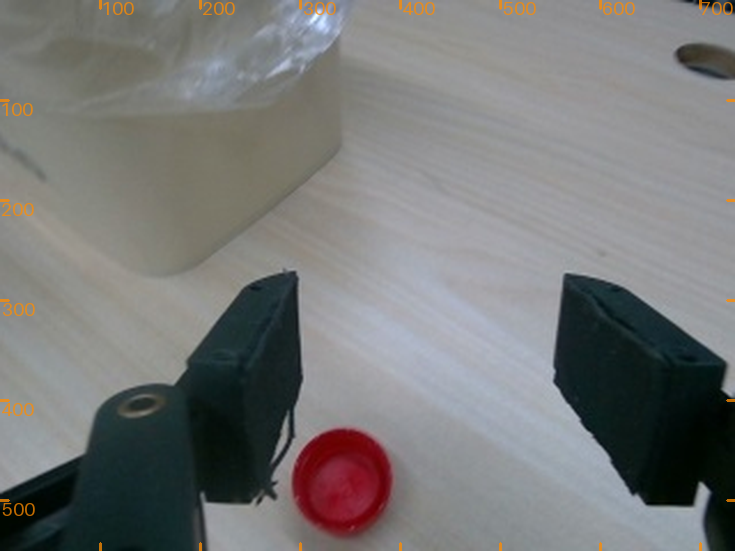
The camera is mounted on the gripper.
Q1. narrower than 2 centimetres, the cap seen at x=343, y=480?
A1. no

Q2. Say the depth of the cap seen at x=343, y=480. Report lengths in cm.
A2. 16.9

